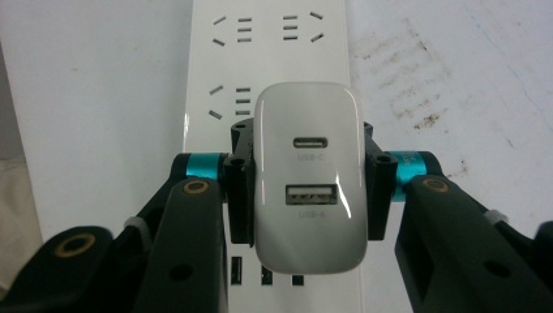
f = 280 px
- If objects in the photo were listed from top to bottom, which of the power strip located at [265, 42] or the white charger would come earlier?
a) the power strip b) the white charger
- a) the power strip
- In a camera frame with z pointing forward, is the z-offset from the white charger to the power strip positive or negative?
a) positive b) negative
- a) positive
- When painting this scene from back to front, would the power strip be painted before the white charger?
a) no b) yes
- b) yes
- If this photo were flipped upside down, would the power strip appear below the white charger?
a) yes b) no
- a) yes
